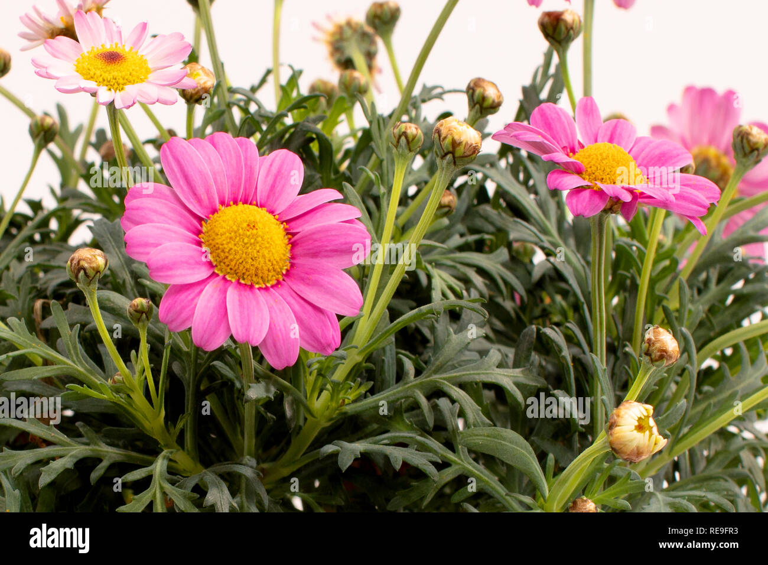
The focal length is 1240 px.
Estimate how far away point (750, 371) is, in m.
0.316
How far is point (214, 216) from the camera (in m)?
0.248
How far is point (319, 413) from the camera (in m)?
0.273
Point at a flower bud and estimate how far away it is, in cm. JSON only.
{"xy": [634, 432], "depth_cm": 24.2}
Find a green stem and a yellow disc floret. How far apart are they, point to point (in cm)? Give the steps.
Green stem: pixel (387, 230), depth ≈ 26.8 cm
Yellow disc floret: pixel (247, 244), depth ≈ 24.5 cm
Difference in the image plane ≈ 2.8 cm
Depth difference = 26.8 − 24.5 = 2.3 cm
Total distance = √(difference in the image plane² + depth difference²) = √(2.8² + 2.3²) = 3.6 cm
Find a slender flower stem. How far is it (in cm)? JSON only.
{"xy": [598, 304], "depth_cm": 28.2}
